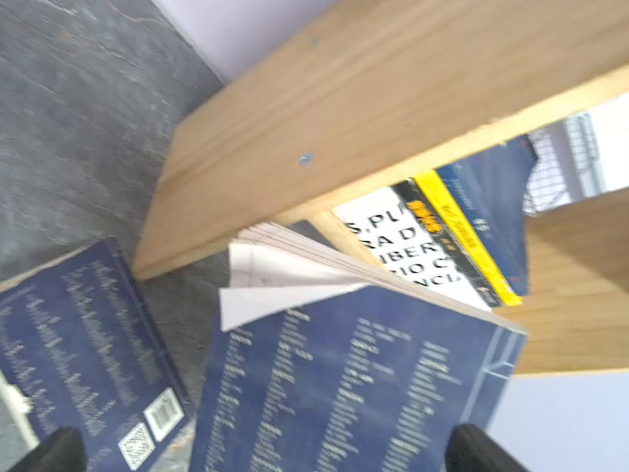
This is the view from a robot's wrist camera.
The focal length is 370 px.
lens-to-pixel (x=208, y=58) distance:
534mm.
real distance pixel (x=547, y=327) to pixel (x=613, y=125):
311mm.
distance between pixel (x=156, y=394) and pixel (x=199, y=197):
176mm.
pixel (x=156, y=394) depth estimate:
330mm.
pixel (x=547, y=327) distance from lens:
484mm.
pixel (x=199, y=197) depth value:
323mm.
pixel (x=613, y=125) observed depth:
603mm.
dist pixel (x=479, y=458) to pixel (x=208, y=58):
568mm.
